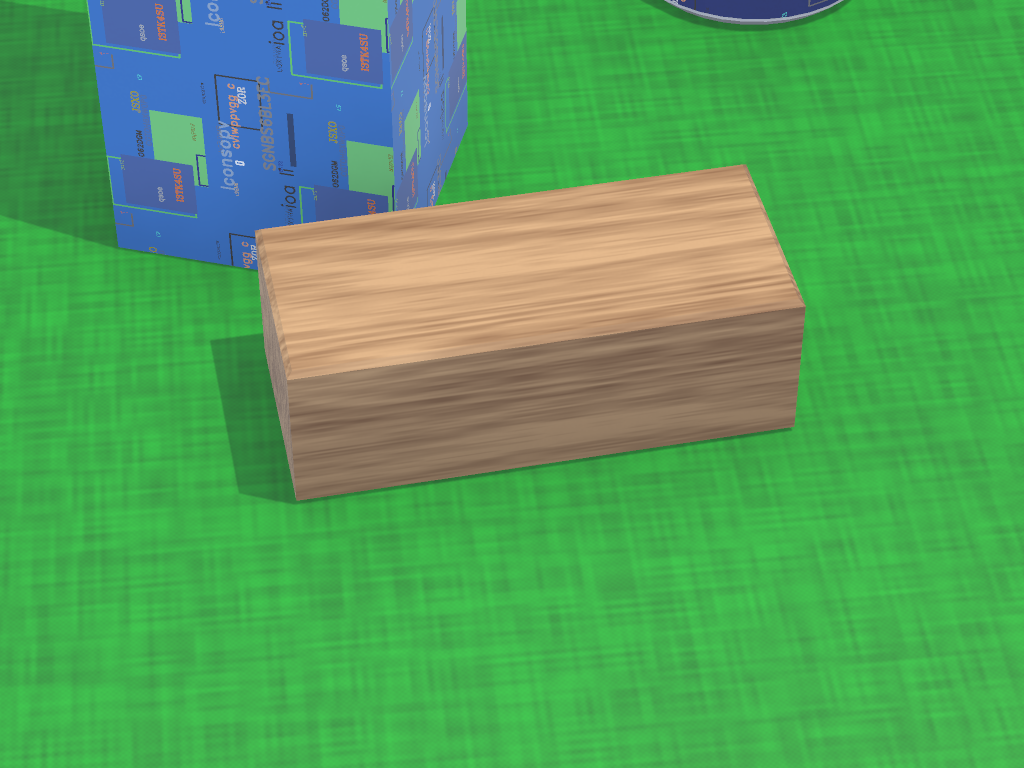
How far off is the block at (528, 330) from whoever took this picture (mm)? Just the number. 649
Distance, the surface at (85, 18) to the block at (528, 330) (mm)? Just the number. 223
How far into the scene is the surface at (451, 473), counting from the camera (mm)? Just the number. 671
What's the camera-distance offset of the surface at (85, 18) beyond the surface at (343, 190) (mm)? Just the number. 106
